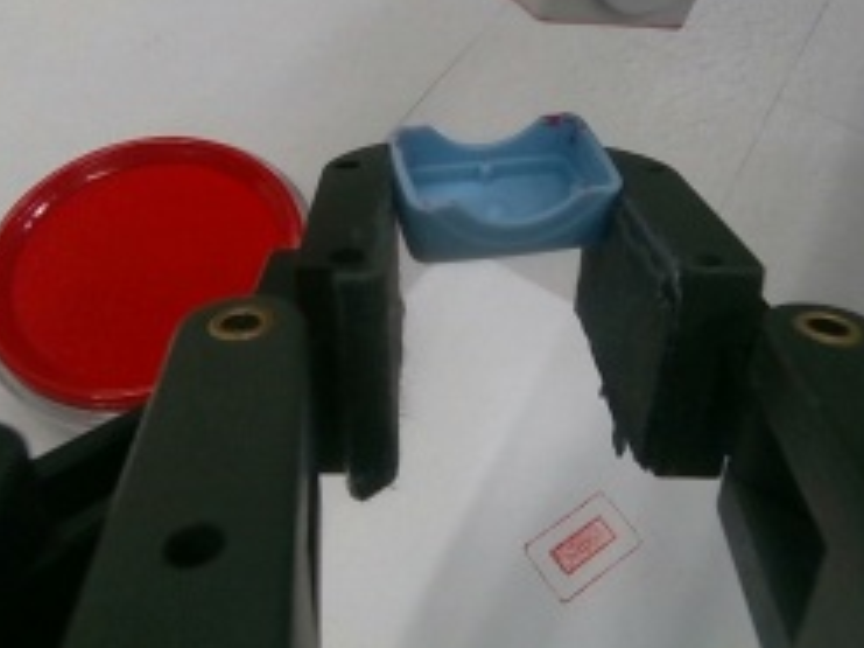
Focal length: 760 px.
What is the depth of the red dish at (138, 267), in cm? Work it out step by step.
Actual size ≈ 7.4 cm
Edges: (9, 373), (229, 148)
Size in the image = √((229 - 9)² + (373 - 148)²) = 315 px
Distance = focal length × actual size / size in the image = 760 × 7.4 / 315 = 17.9 cm
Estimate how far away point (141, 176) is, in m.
0.194
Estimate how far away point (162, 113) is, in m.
0.225
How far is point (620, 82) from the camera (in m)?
0.238
